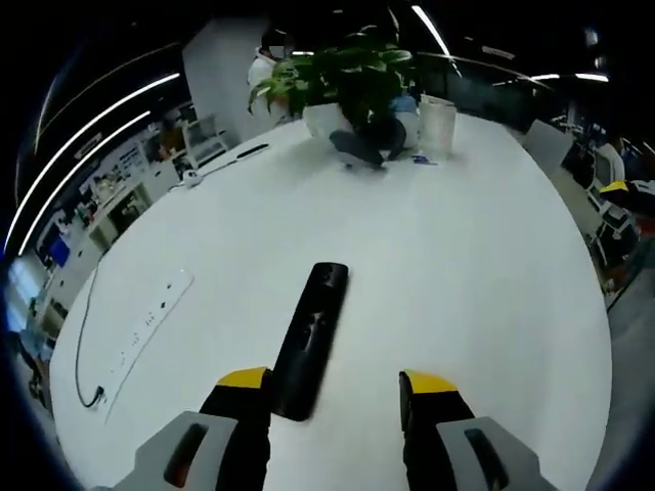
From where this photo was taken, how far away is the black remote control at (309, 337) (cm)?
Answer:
About 17 cm.
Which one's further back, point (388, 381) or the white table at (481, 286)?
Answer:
The white table at (481, 286) is more distant.
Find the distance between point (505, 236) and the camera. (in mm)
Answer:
Approximately 230 mm.
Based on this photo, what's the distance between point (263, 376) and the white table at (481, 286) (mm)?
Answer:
213 mm or so.
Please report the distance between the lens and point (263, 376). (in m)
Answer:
About 0.09 m from the camera.
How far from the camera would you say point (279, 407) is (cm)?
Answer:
That's 14 cm.
